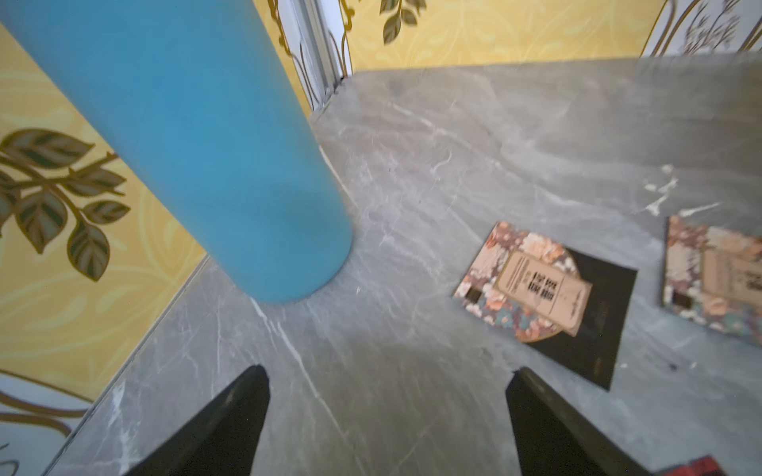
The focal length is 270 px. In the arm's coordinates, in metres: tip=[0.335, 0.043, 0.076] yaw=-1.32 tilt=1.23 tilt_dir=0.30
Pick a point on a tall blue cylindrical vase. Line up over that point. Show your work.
Tall blue cylindrical vase: pixel (185, 135)
Spot straight below the gripper: (400, 420)
Gap right in the image: about -0.073 m
Gap up in the image: about 0.070 m
Image right, in the arm's axes = (cos(yaw), sin(yaw)) = (cos(-1.32), sin(-1.32)) = (0.248, -0.969)
Image up, in the arm's axes = (-sin(yaw), cos(yaw)) = (0.969, 0.248)
Move = gap right * image right + gap up * image up = -0.073 * (0.248, -0.969) + 0.070 * (0.969, 0.248) = (0.050, 0.088) m
New position = tip + move = (0.335, 0.043) + (0.050, 0.088) = (0.385, 0.131) m
Distance to move = sqrt(0.050^2 + 0.088^2) = 0.101 m
Lined up to begin with (within 0.02 m)? 0.101 >= 0.02, so no
